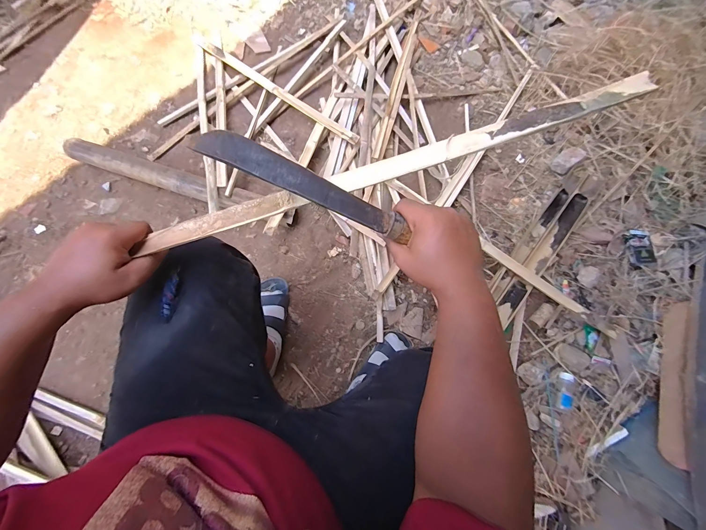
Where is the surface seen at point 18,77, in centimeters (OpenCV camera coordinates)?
(-131.6, -73.8, 117.8)

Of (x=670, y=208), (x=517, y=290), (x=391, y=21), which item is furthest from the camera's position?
(x=391, y=21)

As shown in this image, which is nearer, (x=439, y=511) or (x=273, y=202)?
(x=439, y=511)

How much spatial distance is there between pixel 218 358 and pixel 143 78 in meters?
1.272

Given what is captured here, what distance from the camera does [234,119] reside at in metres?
1.097

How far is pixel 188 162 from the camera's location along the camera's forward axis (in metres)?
1.034

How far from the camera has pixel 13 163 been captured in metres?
1.036

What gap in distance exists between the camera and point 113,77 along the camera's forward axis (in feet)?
3.759

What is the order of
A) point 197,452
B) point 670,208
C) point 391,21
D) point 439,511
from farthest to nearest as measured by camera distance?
point 391,21 → point 670,208 → point 197,452 → point 439,511

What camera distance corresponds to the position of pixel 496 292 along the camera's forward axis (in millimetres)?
852

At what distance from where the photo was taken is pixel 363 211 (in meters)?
0.341

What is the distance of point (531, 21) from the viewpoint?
1186 mm

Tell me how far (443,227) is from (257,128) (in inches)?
36.55

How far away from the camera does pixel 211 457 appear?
30.3cm

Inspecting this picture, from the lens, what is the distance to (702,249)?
903 millimetres

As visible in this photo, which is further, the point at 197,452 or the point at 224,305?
the point at 224,305

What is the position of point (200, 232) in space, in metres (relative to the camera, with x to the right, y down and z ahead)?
(-0.183, -0.039, 0.360)

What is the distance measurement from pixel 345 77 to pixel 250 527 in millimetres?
1220

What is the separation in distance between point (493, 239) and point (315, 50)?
3.179 feet

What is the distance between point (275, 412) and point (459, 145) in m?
0.428

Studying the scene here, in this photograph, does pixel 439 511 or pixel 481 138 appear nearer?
pixel 439 511

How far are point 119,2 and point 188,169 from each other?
0.949 metres

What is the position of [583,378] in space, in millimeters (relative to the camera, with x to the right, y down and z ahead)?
(622, 305, 807)
